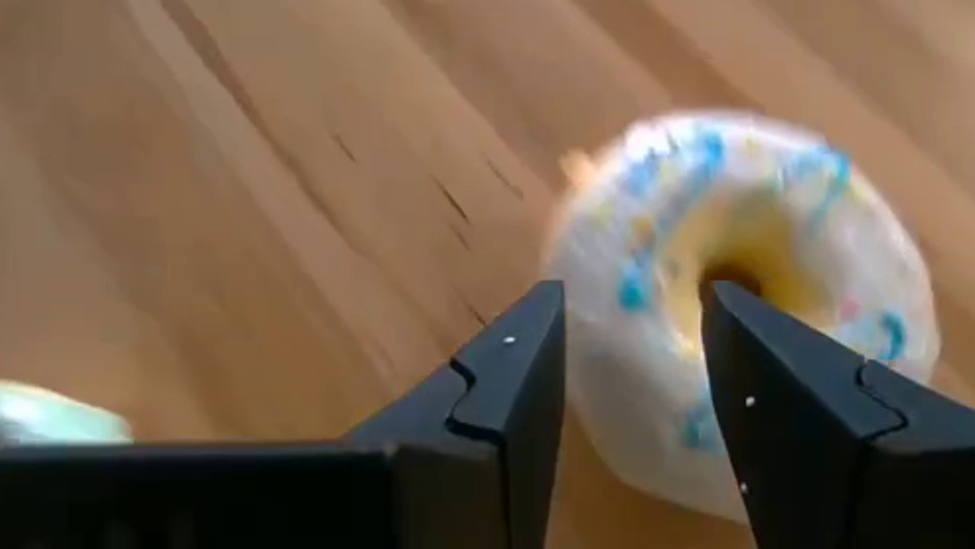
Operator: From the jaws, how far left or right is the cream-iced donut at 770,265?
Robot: Estimate: 2.8 cm right.
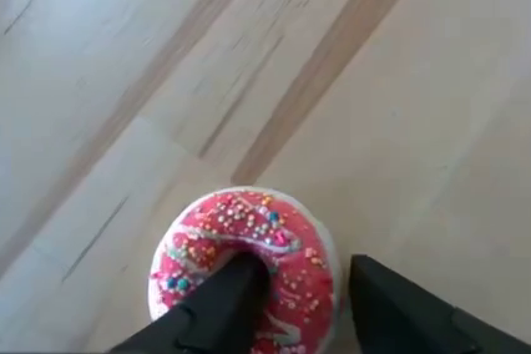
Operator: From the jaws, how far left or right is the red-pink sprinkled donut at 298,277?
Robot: Estimate: 0.4 cm left.
